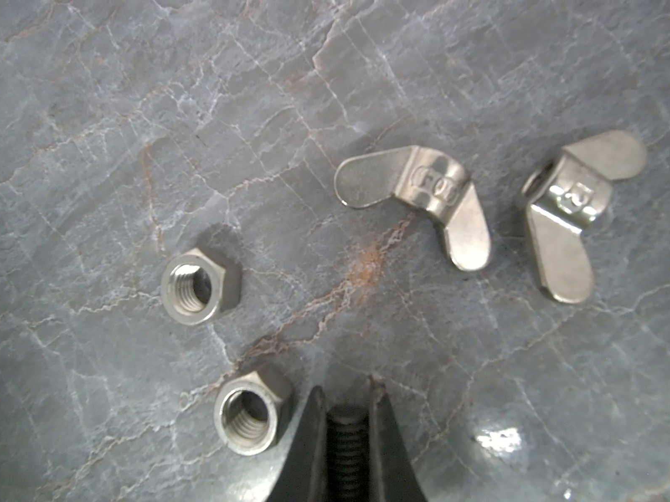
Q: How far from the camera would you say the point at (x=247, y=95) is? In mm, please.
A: About 111 millimeters.
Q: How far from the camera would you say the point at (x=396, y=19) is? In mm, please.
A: About 99 millimeters.
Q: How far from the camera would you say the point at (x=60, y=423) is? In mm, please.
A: About 126 millimeters.
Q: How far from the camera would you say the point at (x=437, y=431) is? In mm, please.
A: About 96 millimeters.
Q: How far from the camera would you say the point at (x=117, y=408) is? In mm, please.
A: About 120 millimeters.
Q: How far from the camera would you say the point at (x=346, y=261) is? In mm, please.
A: About 102 millimeters.
